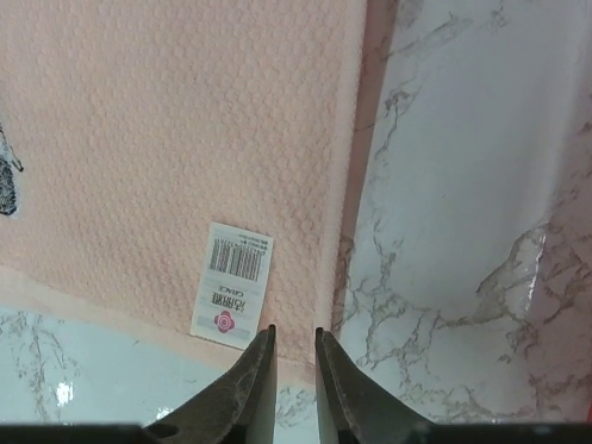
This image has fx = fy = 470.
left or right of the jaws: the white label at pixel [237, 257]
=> Left
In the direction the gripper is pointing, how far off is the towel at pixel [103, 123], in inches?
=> ~4.4in
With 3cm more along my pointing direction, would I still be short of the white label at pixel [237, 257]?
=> Yes
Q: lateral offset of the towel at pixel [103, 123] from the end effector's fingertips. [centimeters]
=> Left by 8.9cm
